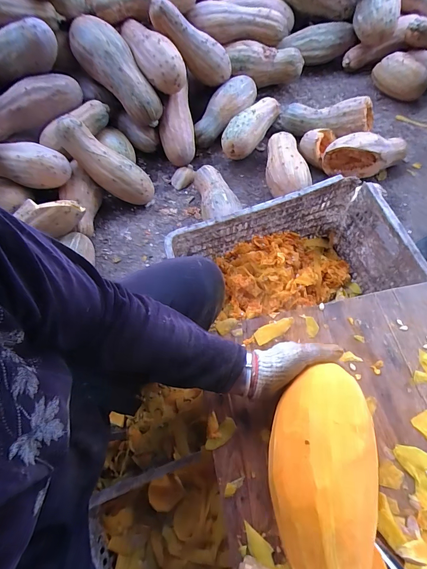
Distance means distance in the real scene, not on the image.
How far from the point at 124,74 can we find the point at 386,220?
0.83 metres

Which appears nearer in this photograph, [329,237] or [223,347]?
[223,347]

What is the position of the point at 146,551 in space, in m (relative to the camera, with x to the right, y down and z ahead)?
(-0.117, 0.466, 0.550)

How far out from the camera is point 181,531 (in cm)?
52.5

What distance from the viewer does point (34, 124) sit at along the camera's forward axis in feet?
3.07

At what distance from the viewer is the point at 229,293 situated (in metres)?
0.88

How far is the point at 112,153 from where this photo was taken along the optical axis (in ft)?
3.05

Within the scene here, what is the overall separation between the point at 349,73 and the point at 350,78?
0.02m

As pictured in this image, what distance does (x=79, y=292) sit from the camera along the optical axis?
337 mm

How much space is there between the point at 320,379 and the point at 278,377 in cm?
5.2

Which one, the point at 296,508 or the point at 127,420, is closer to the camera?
the point at 296,508

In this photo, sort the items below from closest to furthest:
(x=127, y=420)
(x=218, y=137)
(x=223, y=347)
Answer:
1. (x=223, y=347)
2. (x=127, y=420)
3. (x=218, y=137)

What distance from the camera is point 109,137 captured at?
39.04 inches

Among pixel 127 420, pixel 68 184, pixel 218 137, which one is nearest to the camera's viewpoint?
pixel 127 420

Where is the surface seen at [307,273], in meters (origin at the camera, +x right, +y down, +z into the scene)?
(0.252, -0.030, 0.844)

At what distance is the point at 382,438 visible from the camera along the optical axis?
0.46 meters

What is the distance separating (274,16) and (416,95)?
593mm

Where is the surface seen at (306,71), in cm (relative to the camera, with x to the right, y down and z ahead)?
(37.3, -85.4, 126.2)

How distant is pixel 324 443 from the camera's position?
13.84 inches

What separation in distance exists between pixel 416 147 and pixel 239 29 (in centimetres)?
74.3

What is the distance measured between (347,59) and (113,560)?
164.3 centimetres

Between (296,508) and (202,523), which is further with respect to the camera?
(202,523)

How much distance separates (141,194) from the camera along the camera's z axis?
0.99 metres
